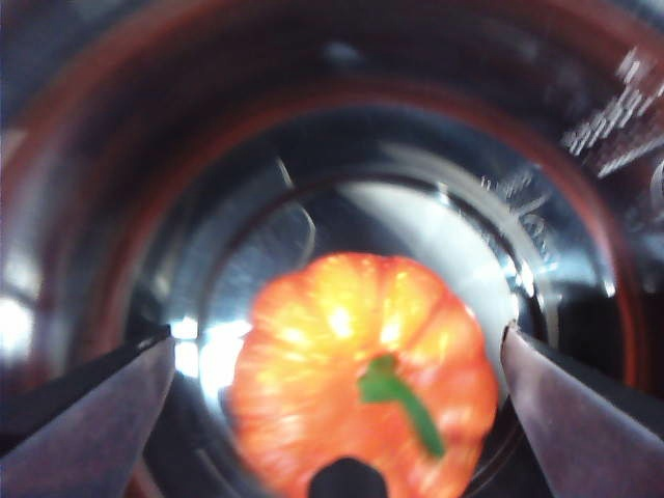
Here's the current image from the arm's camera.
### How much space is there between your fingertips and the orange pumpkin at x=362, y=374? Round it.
My estimate: 2 centimetres.

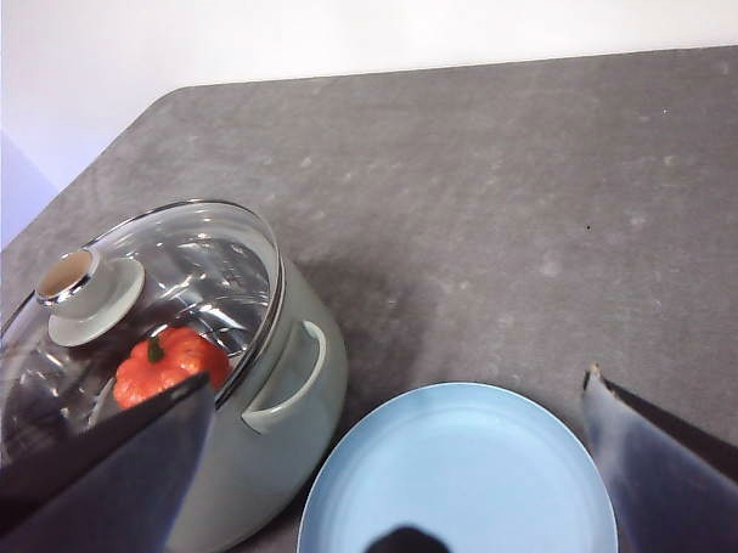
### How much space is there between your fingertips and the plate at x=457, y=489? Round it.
My estimate: 27 centimetres.

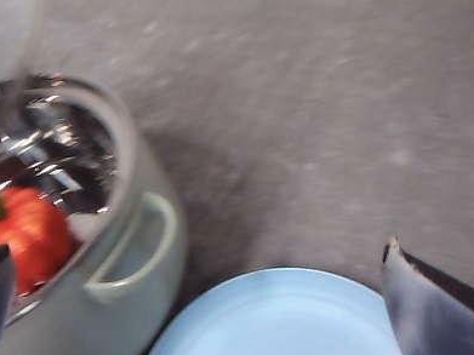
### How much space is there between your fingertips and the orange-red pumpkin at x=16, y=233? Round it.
My estimate: 28 centimetres.

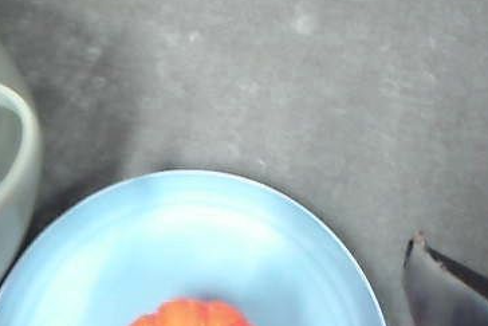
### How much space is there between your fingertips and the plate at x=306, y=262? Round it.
My estimate: 21 centimetres.

